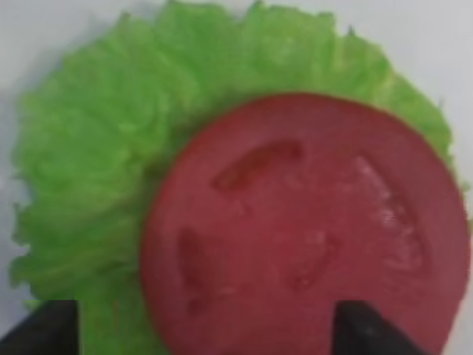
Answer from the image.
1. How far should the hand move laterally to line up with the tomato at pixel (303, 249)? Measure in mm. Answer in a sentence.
The lateral move that lines the hand up with the tomato at pixel (303, 249) is 23 mm right.
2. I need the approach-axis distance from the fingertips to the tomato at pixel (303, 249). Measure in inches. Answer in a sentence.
The fingertips would come level with the tomato at pixel (303, 249) after a forward move of 1.7 in.
